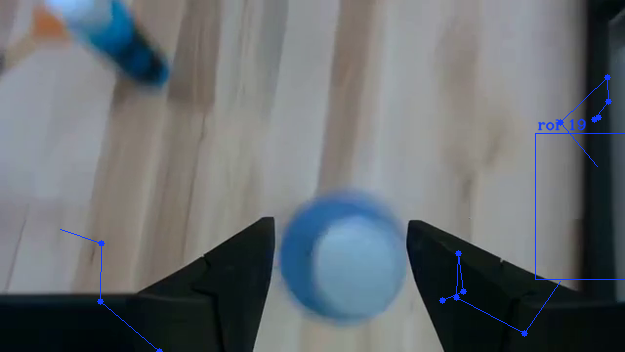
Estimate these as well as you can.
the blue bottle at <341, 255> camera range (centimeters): 9
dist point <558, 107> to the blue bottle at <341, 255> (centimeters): 30
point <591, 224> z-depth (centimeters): 26
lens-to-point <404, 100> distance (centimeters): 27
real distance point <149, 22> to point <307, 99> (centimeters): 15
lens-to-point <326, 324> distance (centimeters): 25
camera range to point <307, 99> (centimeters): 27
